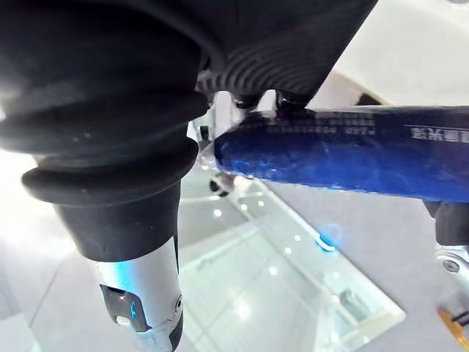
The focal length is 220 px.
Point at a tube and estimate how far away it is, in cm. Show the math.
Position in the image: (345, 155)
Endpoints: (341, 108), (341, 189)
Size in the image = 189 - 108 = 81 px
Actual size ≈ 2.9 cm
Depth = focal length · actual size / size in the image = 220 · 2.9 / 81 = 7.9 cm
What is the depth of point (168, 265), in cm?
7.4
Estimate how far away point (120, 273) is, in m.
0.065
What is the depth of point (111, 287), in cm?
6.7
